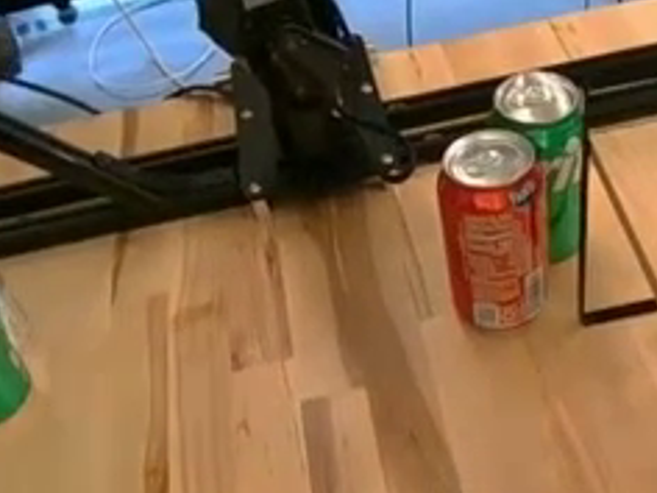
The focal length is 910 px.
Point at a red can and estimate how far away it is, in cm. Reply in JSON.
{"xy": [491, 179], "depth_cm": 52.5}
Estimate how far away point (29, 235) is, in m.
0.73
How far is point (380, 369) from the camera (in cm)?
60.3
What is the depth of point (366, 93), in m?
0.73
